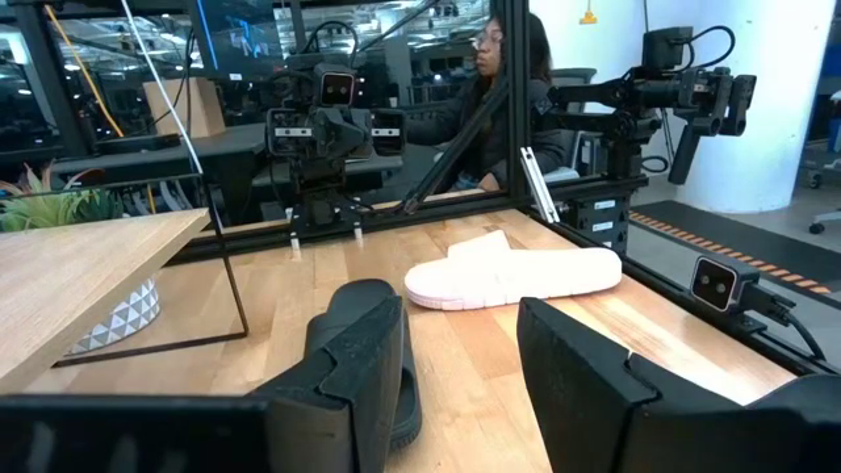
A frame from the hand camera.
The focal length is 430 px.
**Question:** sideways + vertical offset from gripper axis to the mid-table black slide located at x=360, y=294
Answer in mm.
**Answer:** The gripper should go 79 millimeters left and 154 millimeters down.

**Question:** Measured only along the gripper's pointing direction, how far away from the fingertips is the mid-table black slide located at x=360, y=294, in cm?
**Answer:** Around 31.2 centimeters to go.

